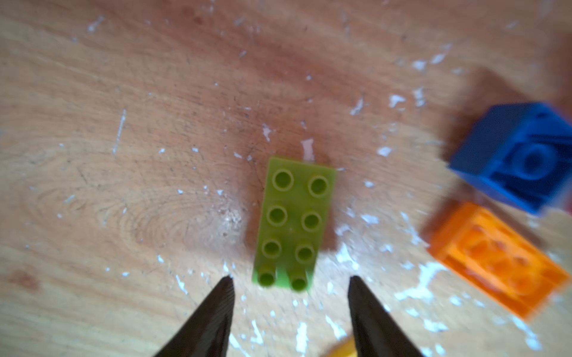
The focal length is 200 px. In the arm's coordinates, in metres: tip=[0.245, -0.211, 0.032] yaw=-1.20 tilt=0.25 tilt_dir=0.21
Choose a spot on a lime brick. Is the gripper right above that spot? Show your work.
Lime brick: pixel (294, 222)
Spot straight below the gripper: (289, 285)
Gap right in the image ≈ 0.003 m
Gap up in the image ≈ 0.029 m
Image right, in the arm's axes = (cos(yaw), sin(yaw)) = (cos(-1.20), sin(-1.20)) = (0.362, -0.932)
Image up, in the arm's axes = (-sin(yaw), cos(yaw)) = (0.932, 0.362)
Move = gap right · image right + gap up · image up = 0.003 · (0.362, -0.932) + 0.029 · (0.932, 0.362) = (0.028, 0.008) m
Goal = tip + move = (0.245, -0.211) + (0.028, 0.008) = (0.273, -0.203) m
Distance to move = √(0.028² + 0.008²) = 0.029 m
Lined up (within 0.02 m)? 0.029 ≥ 0.02, so no
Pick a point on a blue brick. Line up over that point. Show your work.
Blue brick: pixel (520, 157)
Spot straight below the gripper: (289, 285)
Gap right in the image ≈ 0.091 m
Gap up in the image ≈ 0.058 m
Image right, in the arm's axes = (cos(yaw), sin(yaw)) = (cos(-1.20), sin(-1.20)) = (0.362, -0.932)
Image up, in the arm's axes = (-sin(yaw), cos(yaw)) = (0.932, 0.362)
Move = gap right · image right + gap up · image up = 0.091 · (0.362, -0.932) + 0.058 · (0.932, 0.362) = (0.087, -0.064) m
Goal = tip + move = (0.245, -0.211) + (0.087, -0.064) = (0.332, -0.275) m
Distance to move = √(0.087² + (-0.064)²) = 0.108 m
Lined up before the move (within 0.02 m)? 0.108 ≥ 0.02, so no
